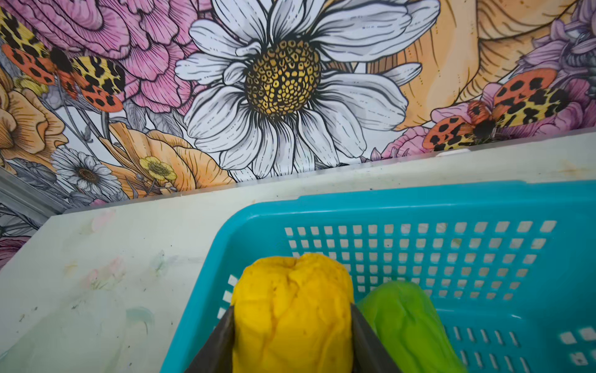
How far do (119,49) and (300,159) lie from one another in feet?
0.88

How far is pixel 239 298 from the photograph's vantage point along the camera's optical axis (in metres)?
0.08

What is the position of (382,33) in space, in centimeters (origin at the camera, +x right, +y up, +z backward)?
(9.5, 16.1, -22.0)

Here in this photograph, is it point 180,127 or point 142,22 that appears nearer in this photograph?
point 142,22

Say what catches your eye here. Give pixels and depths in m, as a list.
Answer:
- blue basket (419, 196): 0.135 m
- green fruit (410, 325): 0.125 m
- round yellow fruit (290, 303): 0.076 m

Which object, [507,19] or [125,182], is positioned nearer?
[507,19]

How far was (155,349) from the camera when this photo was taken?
0.23m

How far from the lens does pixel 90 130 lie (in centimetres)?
34.9

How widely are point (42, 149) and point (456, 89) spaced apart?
2.230ft

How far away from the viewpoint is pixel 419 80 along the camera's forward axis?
9.81 inches

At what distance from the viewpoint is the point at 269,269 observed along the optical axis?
3.44 inches

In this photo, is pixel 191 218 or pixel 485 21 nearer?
pixel 485 21

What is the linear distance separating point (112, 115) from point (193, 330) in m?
0.35

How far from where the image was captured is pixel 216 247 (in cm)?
15.6

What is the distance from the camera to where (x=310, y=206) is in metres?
0.15

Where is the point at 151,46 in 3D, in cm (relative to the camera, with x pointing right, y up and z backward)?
(-16.7, 16.9, -25.0)

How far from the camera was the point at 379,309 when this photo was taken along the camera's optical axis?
13.5 centimetres

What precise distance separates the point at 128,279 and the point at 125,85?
25.5 centimetres
